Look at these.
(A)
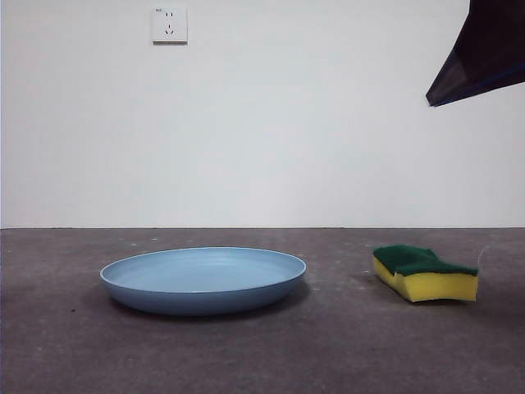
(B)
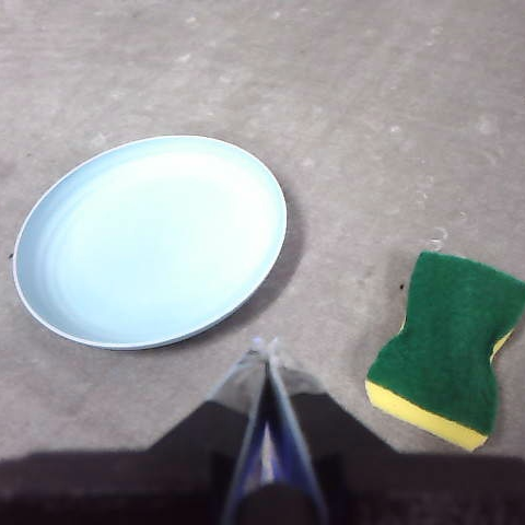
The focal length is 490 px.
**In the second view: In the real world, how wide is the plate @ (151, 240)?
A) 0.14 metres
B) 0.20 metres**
B

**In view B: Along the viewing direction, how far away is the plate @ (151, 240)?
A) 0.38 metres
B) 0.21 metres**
A

